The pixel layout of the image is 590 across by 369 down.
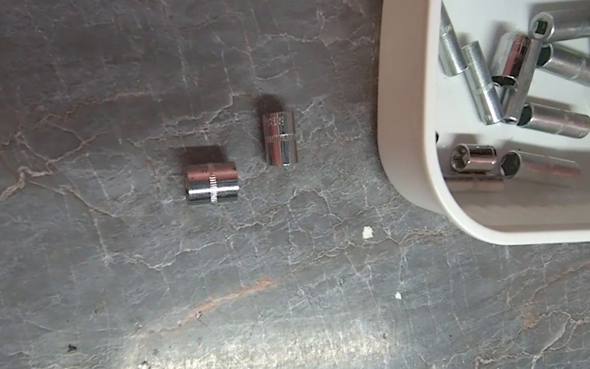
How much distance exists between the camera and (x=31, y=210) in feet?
0.62

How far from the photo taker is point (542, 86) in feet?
0.92

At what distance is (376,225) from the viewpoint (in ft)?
0.82

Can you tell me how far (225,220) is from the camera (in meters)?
0.22

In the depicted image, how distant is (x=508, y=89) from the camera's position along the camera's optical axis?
266mm

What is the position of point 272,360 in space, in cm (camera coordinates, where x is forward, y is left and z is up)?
(23.4, 1.4, -9.5)

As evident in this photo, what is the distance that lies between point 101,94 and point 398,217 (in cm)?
17.7

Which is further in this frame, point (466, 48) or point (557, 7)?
point (557, 7)

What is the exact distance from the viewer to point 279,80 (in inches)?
8.89

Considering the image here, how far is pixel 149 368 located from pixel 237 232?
0.270 ft

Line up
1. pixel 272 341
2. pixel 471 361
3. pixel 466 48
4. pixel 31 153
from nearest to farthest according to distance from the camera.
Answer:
pixel 31 153 → pixel 272 341 → pixel 466 48 → pixel 471 361

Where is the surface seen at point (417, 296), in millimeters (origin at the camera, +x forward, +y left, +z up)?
(263, -76, -67)

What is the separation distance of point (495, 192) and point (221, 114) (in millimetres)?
175

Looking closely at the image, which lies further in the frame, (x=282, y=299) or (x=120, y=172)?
(x=282, y=299)

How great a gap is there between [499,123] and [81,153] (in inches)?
9.68

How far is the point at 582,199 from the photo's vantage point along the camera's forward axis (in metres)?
0.30

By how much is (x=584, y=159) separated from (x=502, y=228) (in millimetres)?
141

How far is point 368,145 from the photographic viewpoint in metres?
0.25

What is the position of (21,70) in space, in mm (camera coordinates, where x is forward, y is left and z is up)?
(186, 128, 49)

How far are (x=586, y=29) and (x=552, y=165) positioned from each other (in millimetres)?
86

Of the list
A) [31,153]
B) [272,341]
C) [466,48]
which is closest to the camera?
[31,153]

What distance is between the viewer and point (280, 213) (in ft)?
0.76

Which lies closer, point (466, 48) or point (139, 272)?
point (139, 272)
